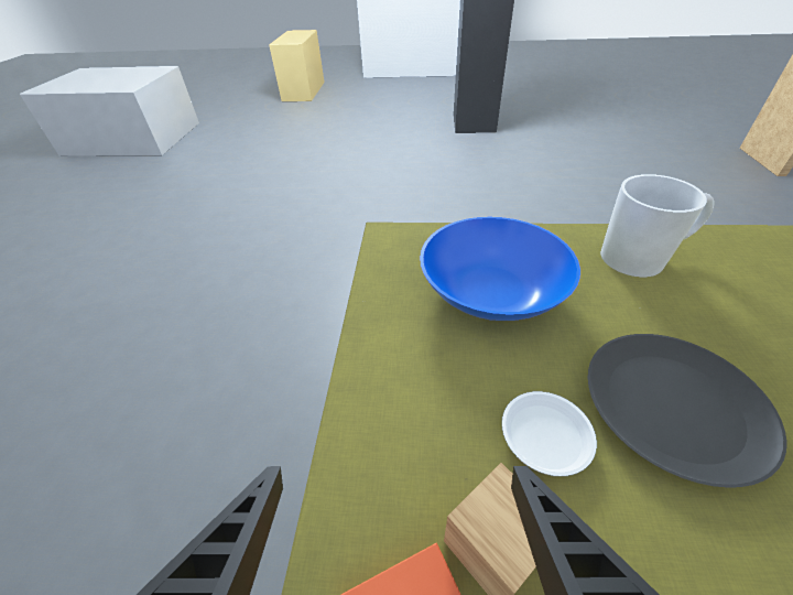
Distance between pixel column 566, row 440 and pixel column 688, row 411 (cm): 10.2
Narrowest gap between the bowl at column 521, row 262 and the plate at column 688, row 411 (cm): 5.0
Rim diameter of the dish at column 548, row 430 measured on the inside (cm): 6.1
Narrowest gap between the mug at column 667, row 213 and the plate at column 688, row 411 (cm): 9.4
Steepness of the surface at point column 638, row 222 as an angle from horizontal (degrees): 87
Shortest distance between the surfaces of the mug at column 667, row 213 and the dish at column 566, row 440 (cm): 19.5
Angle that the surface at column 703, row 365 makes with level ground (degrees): 23
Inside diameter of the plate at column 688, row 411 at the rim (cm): 12.8
